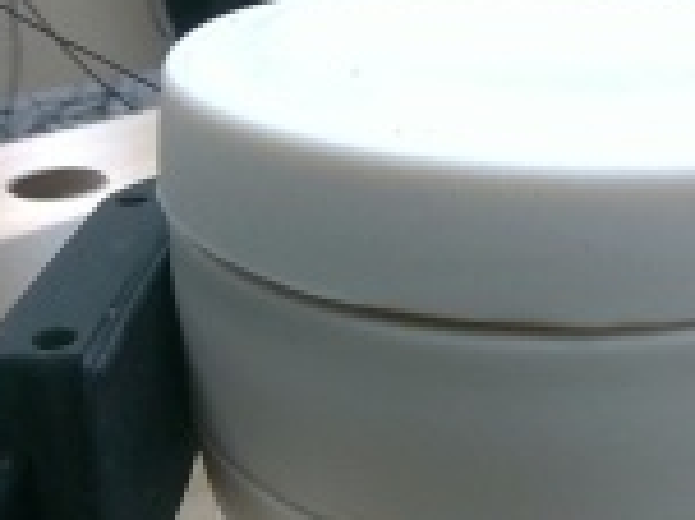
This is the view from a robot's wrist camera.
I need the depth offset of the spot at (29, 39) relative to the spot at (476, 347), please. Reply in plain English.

Roughly 1.589 metres.

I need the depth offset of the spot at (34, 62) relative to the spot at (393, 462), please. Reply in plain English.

Roughly 1.603 metres.

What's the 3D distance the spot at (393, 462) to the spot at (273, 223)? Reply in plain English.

My estimate is 0.017 metres.

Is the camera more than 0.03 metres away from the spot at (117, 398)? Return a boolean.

true

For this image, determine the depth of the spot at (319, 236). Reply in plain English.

0.062 metres or so.

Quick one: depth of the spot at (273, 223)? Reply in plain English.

0.064 metres, roughly.

